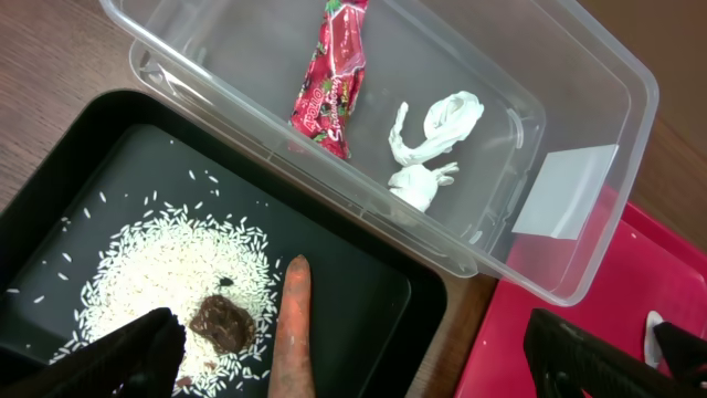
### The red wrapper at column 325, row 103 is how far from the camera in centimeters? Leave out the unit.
27.1

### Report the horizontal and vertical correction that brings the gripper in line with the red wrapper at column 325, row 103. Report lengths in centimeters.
2.1 left, 1.9 up

